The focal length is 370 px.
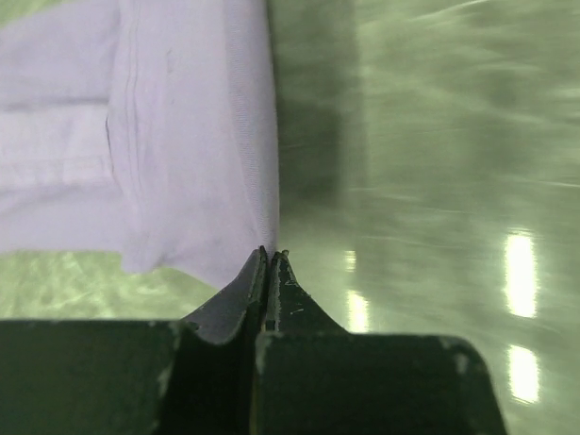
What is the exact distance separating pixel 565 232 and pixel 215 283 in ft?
0.782

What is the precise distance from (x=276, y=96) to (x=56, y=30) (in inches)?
9.02

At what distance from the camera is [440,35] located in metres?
0.238

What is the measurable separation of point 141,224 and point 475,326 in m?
0.264

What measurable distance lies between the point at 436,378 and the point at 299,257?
0.241m

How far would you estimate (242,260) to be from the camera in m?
0.280

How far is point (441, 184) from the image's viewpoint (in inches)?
9.45

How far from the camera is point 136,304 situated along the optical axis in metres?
0.320

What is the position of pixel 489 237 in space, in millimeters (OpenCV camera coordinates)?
(126, 12, 232)

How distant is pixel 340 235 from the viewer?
0.262 m

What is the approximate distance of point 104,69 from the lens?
12.55 inches

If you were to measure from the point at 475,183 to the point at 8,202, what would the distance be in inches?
16.25

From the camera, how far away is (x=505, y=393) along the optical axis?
0.756ft

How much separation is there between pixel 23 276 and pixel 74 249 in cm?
7.8

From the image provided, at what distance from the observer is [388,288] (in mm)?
252

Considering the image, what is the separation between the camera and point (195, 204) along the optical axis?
29.2cm

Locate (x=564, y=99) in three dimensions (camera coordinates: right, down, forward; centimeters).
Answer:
(16.3, -7.0, 21.8)

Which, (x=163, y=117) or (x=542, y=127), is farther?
(x=163, y=117)

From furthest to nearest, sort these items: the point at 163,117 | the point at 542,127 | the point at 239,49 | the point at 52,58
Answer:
1. the point at 52,58
2. the point at 163,117
3. the point at 239,49
4. the point at 542,127

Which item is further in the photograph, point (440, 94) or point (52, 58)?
point (52, 58)

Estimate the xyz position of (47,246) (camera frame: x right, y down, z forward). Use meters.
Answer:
(-0.233, 0.028, 0.349)

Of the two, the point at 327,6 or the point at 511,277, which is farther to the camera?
the point at 327,6

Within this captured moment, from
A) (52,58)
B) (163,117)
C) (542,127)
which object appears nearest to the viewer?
(542,127)
